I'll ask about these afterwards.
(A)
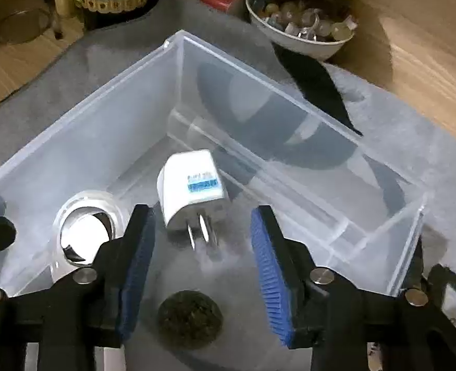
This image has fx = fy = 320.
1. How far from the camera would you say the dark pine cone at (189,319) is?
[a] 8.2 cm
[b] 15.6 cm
b
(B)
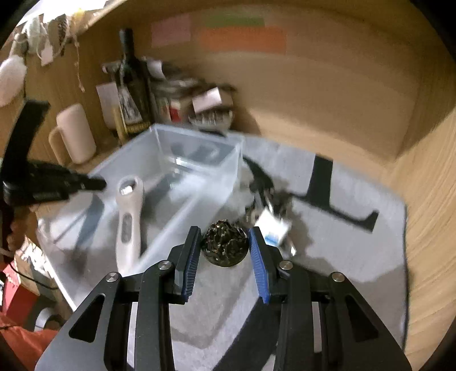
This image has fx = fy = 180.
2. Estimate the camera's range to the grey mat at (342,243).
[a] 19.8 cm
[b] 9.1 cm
a
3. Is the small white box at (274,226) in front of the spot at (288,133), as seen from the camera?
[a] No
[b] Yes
b
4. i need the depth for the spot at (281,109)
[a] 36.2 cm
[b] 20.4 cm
a
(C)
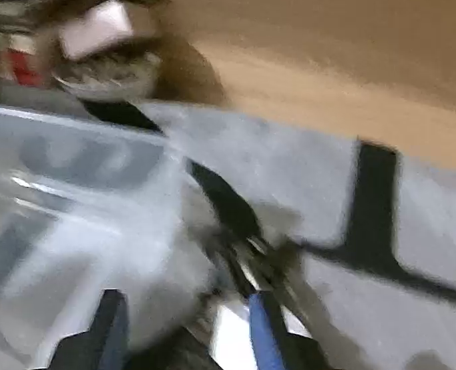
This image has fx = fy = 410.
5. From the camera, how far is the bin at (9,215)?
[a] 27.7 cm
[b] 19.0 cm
a
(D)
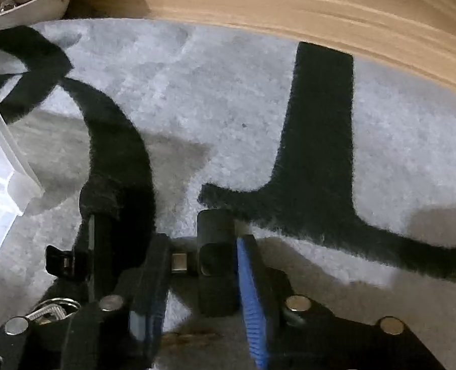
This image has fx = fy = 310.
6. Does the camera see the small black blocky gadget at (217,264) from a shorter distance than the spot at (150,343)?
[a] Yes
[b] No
b
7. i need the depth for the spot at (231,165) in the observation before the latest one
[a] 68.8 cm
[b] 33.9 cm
b
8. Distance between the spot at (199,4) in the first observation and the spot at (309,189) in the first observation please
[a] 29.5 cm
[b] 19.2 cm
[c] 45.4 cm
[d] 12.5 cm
b
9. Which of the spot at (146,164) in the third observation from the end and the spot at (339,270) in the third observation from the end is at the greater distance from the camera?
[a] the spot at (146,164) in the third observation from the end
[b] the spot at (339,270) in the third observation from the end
a
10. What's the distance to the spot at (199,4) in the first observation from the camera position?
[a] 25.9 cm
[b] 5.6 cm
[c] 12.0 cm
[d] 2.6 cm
a
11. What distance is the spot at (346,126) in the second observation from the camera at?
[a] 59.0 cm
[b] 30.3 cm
b
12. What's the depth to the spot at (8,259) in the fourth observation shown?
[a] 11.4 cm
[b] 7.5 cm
a
